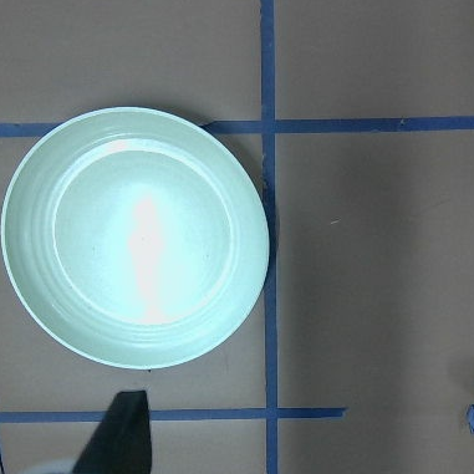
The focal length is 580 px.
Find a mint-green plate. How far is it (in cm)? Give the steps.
Pixel: (134, 230)
Edge pixels: (102, 109), (166, 365)
Apparent size = sqrt((166 - 102)^2 + (365 - 109)^2) = 264 px
Actual size: about 19.7 cm
Distance = focal length * actual size / apparent size = 580 * 19.7 / 264 = 43.3 cm
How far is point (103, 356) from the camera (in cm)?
45.2
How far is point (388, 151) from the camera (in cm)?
44.0
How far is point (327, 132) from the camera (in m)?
0.436
